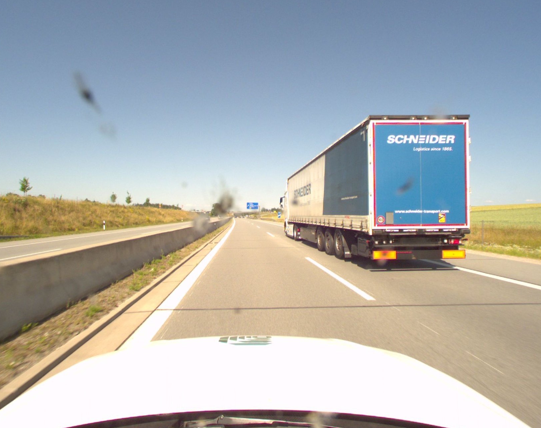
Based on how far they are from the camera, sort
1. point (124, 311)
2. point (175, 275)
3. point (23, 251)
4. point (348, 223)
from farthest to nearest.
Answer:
point (23, 251)
point (348, 223)
point (175, 275)
point (124, 311)

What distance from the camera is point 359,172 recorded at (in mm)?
9125

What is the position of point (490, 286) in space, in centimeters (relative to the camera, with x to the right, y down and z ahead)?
(440, 146, 699)

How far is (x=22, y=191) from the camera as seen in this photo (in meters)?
39.5

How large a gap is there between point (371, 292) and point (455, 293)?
61.2 inches

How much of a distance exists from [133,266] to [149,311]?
3.37 m

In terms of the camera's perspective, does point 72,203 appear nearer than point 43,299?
No

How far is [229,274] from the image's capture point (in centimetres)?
834

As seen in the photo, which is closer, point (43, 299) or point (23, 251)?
point (43, 299)

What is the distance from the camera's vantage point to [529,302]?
5.85m

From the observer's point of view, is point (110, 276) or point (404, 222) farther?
point (404, 222)

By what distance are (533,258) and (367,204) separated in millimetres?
6811

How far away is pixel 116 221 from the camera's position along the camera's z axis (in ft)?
155

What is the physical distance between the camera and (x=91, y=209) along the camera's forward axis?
45.0 metres

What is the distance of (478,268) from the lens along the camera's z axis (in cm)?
928

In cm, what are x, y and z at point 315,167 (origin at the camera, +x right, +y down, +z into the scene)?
(187, -198, 1424)

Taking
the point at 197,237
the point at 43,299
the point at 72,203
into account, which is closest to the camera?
the point at 43,299

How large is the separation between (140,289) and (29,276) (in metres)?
2.47

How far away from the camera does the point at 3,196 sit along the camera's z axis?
28.8 meters

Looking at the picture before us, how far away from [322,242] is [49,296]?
10.3m

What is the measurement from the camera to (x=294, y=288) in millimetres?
6815

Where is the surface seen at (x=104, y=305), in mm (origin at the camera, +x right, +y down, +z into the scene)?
(-2759, 1492, 5109)

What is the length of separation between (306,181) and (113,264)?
1056cm
